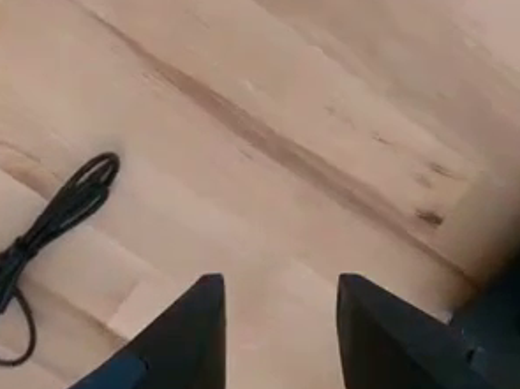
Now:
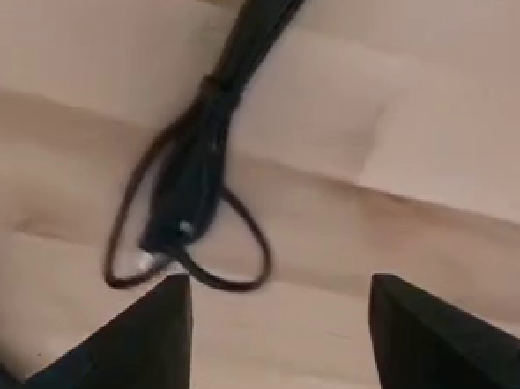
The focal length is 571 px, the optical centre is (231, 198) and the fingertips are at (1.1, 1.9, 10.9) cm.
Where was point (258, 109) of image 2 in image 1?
[58, 261]
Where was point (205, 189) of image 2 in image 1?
out of view
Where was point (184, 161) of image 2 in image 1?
out of view
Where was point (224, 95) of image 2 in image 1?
[20, 251]
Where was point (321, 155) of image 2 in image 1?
[91, 301]
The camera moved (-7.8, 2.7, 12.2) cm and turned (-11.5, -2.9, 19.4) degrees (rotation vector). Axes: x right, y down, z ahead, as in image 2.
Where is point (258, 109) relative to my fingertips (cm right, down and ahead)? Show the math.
In image 1: (58, 261)
Lens distortion: small
Corrected for the turn = (58, 261) rotated by (11.5, 2.9, -19.4) degrees = (101, 196)
Disparity in x = 101 - 258 = -157 px
Pixels from centre = 101 - 231 = -130 px
Depth = (focal length * move right - pixels from centre * move ahead) / disparity = (571 * (-7.8) - (-130) * 12.2) / (-157) = (-4453.8 - (-1586)) / (-157) = -2867.8 / (-157) = 18.3 cm
Right of the camera = (x - centre x) * depth / focal length = (258 - 231) * 18.3 / 571 = 0.9 cm
Down from the camera = (y - centre y) * depth / focal length = (109 - 198) * 18.3 / 571 = -2.9 cm
Offset = (right, down, depth) - fingertips = (0.9, -2.9, 18.3) - (1.1, 1.9, 10.9) = (-0.2, -4.8, 7.4) cm
Is that point where the fingertips would close? no
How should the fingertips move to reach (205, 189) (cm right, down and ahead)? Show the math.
In image 1: out of view, so can't triangulate
Depth by eye ≈ 16.5 cm
Right of the camera = (x - centre x) * depth / focal length = (205 - 231) * 16.5 / 571 = -0.8 cm
Down from the camera = (y - centre y) * depth / focal length = (189 - 198) * 16.5 / 571 = -0.3 cm
Offset = (right, down, depth) - fingertips = (-0.8, -0.3, 16.5) - (1.1, 1.9, 10.9) = (-1.9, -2.2, 5.6) cm
Is that point where the fingertips would close? no
